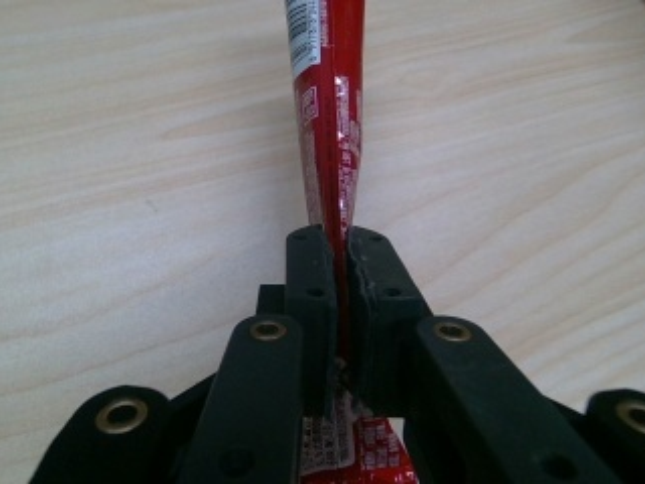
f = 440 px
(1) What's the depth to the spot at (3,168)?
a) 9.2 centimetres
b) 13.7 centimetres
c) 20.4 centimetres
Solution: b)
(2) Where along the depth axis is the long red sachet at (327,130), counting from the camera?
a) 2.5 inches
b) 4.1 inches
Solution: b)
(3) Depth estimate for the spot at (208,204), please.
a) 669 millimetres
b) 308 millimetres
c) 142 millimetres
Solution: c)
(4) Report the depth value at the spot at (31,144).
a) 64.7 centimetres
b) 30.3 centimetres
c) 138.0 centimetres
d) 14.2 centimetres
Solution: d)
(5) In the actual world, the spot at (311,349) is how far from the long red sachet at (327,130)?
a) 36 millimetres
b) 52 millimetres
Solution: b)
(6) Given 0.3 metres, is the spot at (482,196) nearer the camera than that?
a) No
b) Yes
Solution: b)
